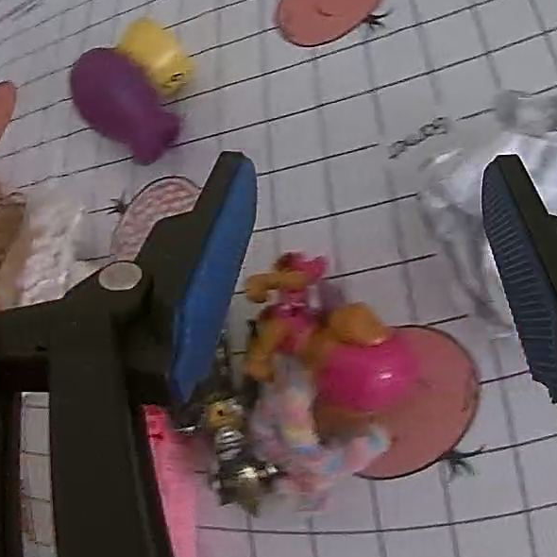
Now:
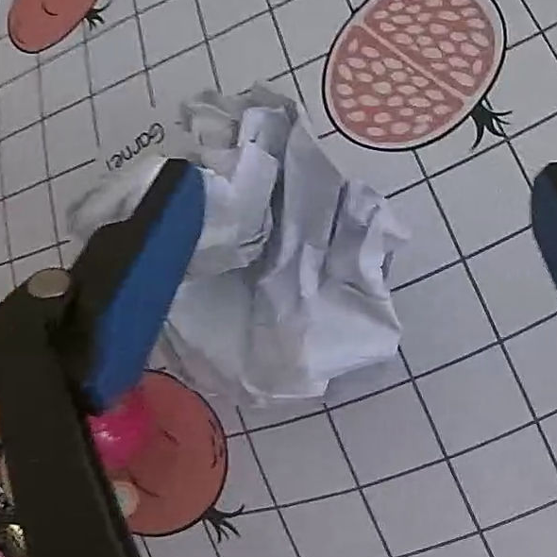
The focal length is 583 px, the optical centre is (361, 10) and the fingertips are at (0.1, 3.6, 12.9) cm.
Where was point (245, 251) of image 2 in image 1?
out of view
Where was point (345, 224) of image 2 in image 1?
out of view
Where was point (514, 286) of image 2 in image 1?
out of view
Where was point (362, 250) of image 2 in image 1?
out of view
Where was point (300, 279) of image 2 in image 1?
out of view
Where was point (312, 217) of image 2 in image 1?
out of view
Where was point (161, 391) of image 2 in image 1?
[426, 343]
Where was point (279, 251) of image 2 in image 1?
out of view
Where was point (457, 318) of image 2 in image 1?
out of view
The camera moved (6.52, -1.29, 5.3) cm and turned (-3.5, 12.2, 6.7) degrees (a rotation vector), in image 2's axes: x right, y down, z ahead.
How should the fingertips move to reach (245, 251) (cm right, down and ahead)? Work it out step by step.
In image 1: out of view, so can't triangulate
Estimated depth ~ 14.3 cm
Right of the camera ~ -3.1 cm
Down from the camera ~ 6.4 cm
Offset = (right, down, depth) - fingertips = (-3.1, 6.4, 14.3) - (0.1, 3.6, 12.9) = (-3.2, 2.8, 1.4) cm
Between the fingers? no
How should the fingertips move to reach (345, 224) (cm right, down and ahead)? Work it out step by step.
In image 1: out of view, so can't triangulate
Estimated depth ~ 14.9 cm
Right of the camera ~ -0.4 cm
Down from the camera ~ 5.7 cm
Offset = (right, down, depth) - fingertips = (-0.4, 5.7, 14.9) - (0.1, 3.6, 12.9) = (-0.5, 2.1, 2.0) cm
Between the fingers? no
